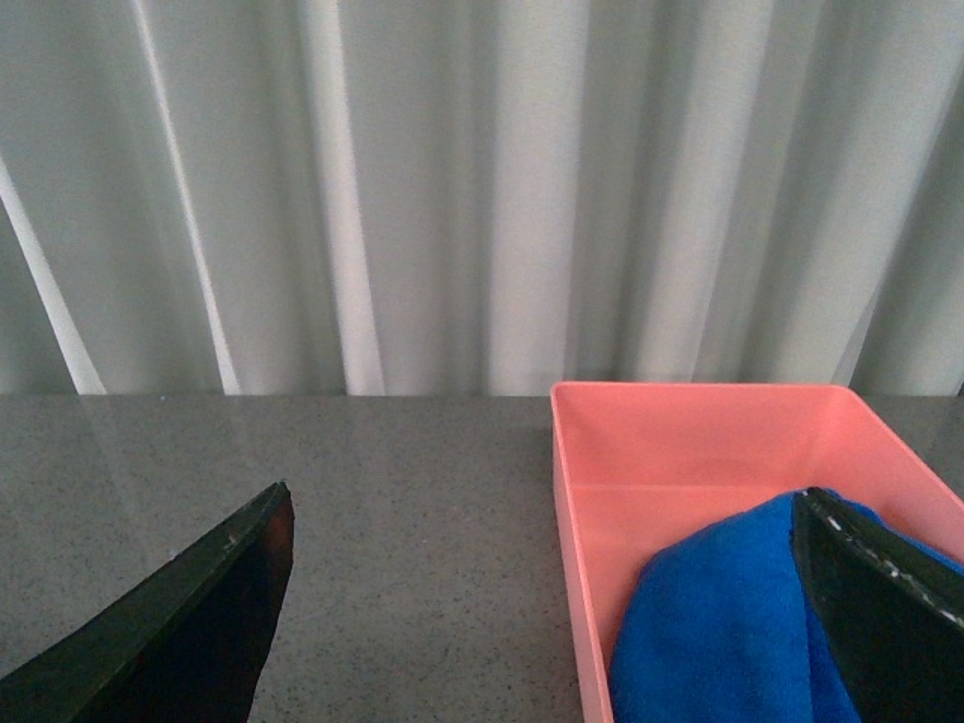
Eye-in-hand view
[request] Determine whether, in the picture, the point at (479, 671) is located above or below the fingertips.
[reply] below
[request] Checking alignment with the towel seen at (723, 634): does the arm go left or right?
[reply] right
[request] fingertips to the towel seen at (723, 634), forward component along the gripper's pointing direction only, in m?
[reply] roughly 0.132 meters
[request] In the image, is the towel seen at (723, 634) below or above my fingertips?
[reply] below
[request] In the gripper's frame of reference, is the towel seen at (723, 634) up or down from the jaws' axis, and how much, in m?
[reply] 0.217 meters down
